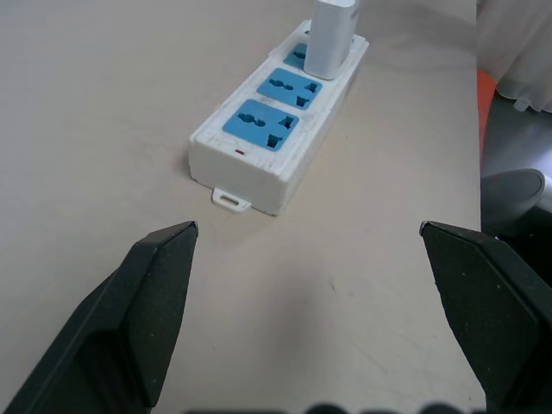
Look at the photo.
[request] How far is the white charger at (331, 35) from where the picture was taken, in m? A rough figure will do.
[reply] It's 0.20 meters away.
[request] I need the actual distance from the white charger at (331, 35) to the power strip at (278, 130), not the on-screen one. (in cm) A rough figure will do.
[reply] Estimated: 7 centimeters.
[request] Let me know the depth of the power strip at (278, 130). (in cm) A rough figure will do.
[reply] Approximately 18 centimeters.
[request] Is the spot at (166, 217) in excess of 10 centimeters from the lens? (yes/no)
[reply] Yes
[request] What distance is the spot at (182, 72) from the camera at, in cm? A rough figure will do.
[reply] The camera is 25 centimeters from the spot at (182, 72).
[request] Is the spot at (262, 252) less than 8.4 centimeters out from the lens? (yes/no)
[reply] No
